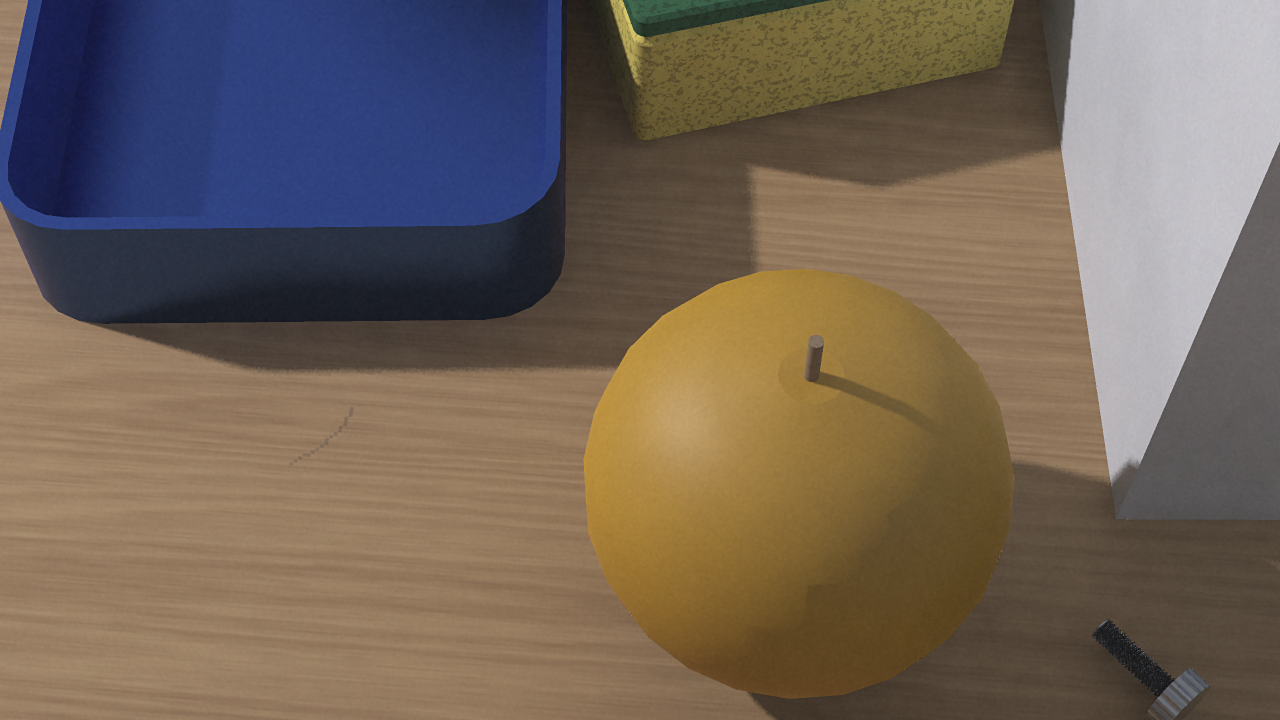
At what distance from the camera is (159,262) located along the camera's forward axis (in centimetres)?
39.1

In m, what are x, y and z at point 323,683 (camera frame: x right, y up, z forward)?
(-0.059, -0.061, 0.364)

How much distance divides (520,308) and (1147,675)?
147 millimetres

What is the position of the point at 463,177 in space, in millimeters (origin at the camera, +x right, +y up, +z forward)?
(-39, 40, 427)

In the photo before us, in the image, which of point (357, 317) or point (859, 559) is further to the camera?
point (357, 317)

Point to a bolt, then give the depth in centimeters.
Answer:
(1152, 675), 35.7 centimeters

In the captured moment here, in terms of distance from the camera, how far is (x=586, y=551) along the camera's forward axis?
37.9 centimetres

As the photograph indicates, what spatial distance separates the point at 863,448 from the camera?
1.027ft

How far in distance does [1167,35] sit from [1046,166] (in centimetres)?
8.6

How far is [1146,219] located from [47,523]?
220 millimetres

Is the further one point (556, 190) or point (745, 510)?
point (556, 190)

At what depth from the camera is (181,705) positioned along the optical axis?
1.187 feet

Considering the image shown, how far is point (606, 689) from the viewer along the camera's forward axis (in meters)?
0.364

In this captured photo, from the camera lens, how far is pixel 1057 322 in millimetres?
409

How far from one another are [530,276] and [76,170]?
0.352 feet

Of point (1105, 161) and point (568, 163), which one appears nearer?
point (1105, 161)

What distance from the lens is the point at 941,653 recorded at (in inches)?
14.48

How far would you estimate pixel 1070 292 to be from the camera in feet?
1.357
